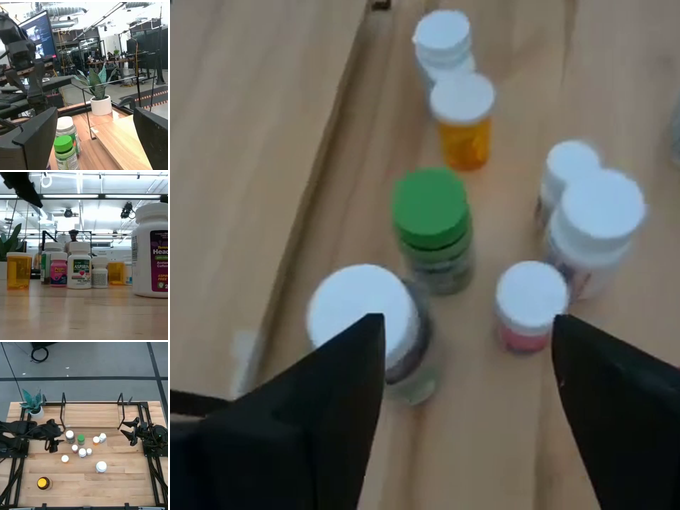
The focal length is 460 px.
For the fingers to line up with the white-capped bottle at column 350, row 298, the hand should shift 5.0 centimeters left.
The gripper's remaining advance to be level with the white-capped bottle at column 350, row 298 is 10.0 centimeters.
